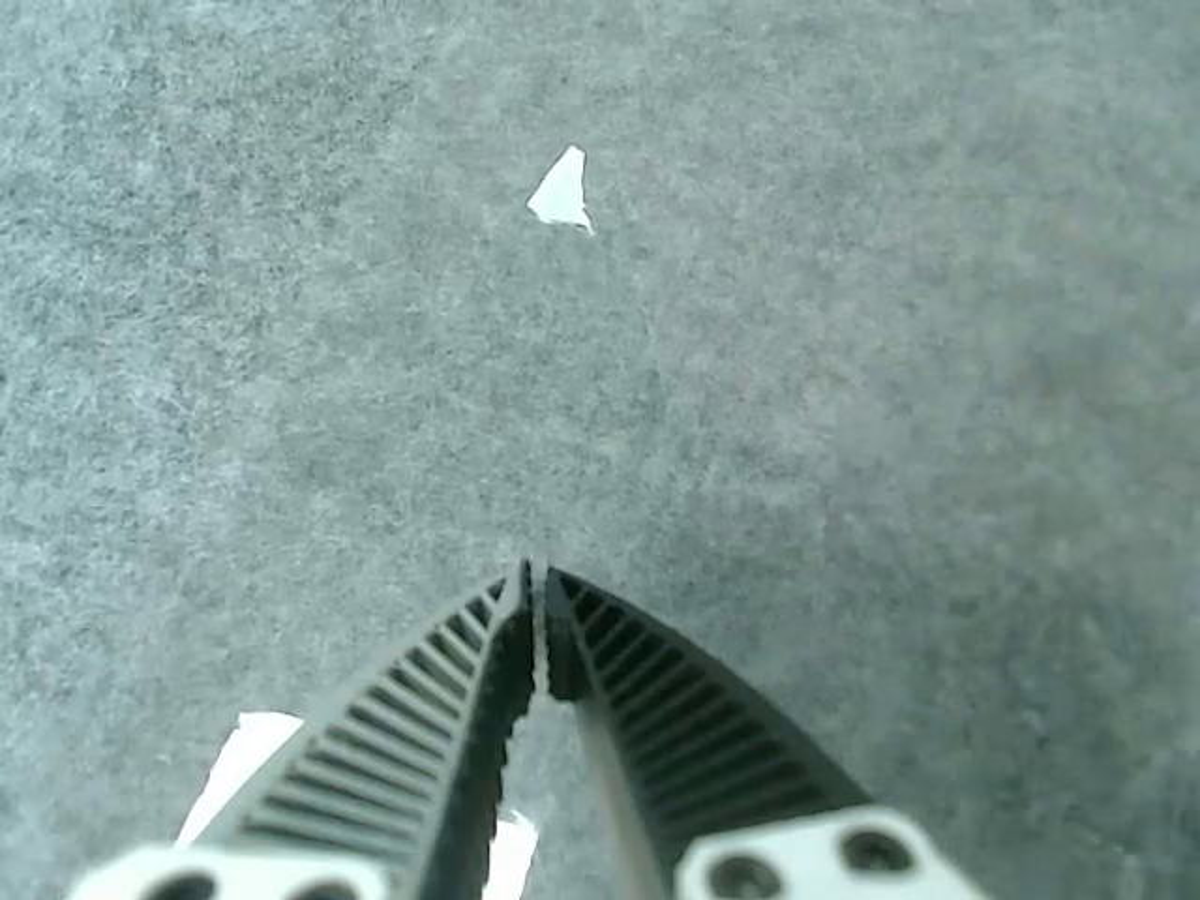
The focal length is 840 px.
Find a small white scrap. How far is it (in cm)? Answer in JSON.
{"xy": [555, 201], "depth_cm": 19.4}
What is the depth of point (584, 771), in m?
0.17
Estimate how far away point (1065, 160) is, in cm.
18.8
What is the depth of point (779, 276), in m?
0.19
